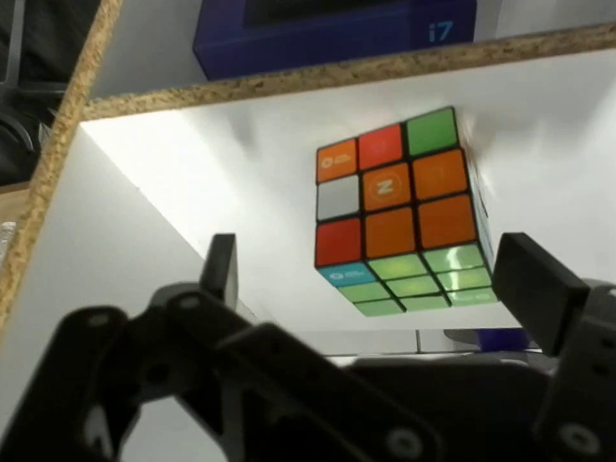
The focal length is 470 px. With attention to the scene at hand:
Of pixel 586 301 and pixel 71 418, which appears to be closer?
pixel 71 418

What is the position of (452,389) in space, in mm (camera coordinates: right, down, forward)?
(27, 29, 88)

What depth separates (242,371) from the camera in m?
0.089

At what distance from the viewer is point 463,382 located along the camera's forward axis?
9.0cm

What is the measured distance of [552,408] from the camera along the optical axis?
0.239 ft

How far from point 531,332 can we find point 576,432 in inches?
3.03

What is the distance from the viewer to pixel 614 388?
0.080 metres

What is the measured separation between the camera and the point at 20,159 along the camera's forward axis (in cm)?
95.3

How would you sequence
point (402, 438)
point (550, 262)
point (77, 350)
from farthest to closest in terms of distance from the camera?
point (550, 262)
point (77, 350)
point (402, 438)

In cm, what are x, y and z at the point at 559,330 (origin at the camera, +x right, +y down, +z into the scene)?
(6.8, 2.7, 13.0)

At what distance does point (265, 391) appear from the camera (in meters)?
0.084

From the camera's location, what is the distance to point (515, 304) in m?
0.151

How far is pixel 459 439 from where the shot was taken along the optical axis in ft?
0.252

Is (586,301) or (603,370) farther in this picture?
(586,301)

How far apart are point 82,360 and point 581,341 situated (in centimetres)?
9.7

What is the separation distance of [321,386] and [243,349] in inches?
0.71

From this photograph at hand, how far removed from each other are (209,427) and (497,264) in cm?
11.0

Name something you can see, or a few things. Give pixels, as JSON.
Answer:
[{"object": "cube", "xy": [389, 193]}]
